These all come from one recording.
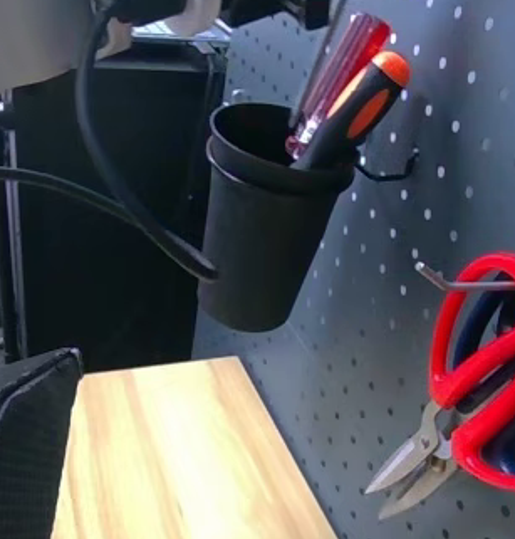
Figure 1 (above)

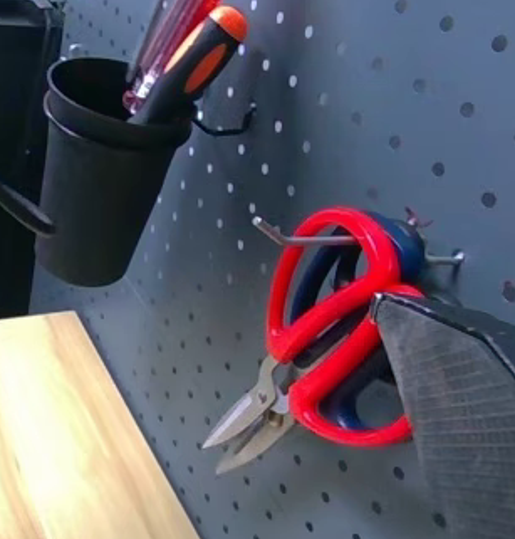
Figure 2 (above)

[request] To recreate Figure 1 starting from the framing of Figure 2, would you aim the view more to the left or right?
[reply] left
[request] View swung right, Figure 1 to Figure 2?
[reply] yes
